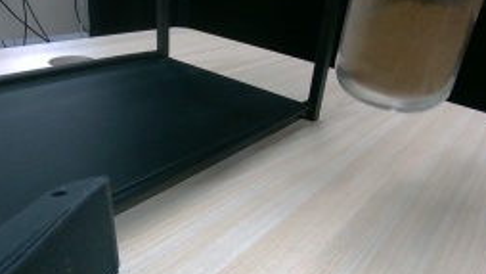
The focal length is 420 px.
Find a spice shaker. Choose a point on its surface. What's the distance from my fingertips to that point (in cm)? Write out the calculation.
Where the fingertips would meet: pixel (313, 187), depth ≈ 11.4 cm
Spice shaker: pixel (416, 0), depth ≈ 16.7 cm
Ahead = object depth - fingertip depth = 16.7 - 11.4 = 5.3 cm
Right of the fingertips ≈ 4.6 cm
Down from the fingertips ≈ -7.1 cm
Total distance = sqrt(ahead^2 + right^2 + down^2) = sqrt(5.3^2 + 4.6^2 + (-7.1)^2) = 10.0 cm
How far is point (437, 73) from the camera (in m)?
0.18
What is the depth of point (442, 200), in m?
0.28
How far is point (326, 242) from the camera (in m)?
0.22
